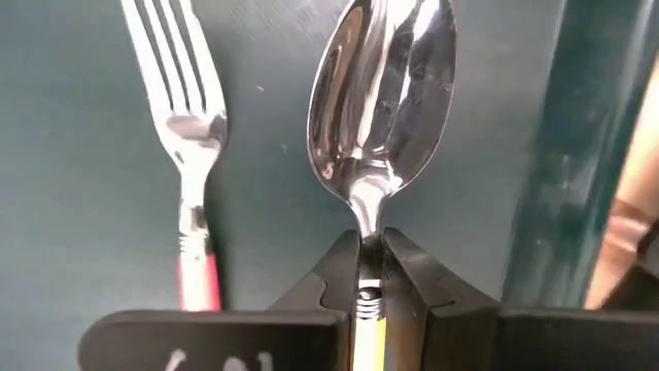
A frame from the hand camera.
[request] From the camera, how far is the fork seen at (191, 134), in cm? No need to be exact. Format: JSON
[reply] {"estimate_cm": 13}
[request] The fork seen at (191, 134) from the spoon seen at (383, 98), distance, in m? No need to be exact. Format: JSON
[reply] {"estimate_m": 0.08}
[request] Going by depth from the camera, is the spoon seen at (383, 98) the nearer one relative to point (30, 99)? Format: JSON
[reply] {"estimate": true}
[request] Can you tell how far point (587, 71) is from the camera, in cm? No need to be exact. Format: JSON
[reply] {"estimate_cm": 12}
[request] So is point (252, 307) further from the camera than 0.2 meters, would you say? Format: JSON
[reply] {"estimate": false}
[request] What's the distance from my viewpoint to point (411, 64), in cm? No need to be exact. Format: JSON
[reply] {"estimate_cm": 10}
